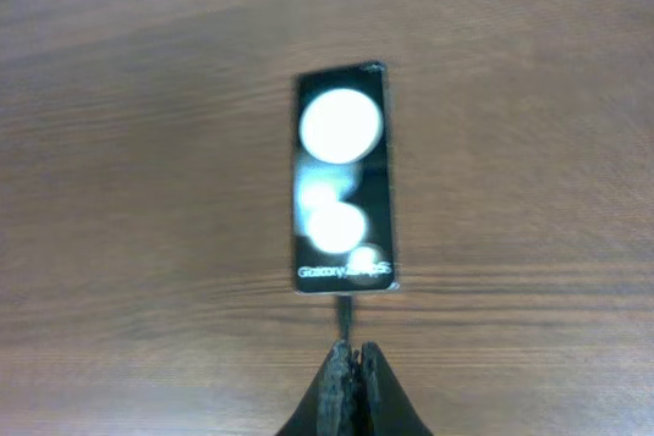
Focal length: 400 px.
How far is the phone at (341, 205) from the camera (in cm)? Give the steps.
Actual size ≈ 16.8 cm
Edge pixels: (334, 67), (346, 294)
Apparent size = √((346 − 334)² + (294 − 67)²) = 227 px
Distance from the camera = focal length × actual size ÷ apparent size = 400 × 16.8 ÷ 227 = 29.6 cm
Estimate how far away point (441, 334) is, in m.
0.244
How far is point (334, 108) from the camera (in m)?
0.290
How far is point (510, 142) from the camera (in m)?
0.260
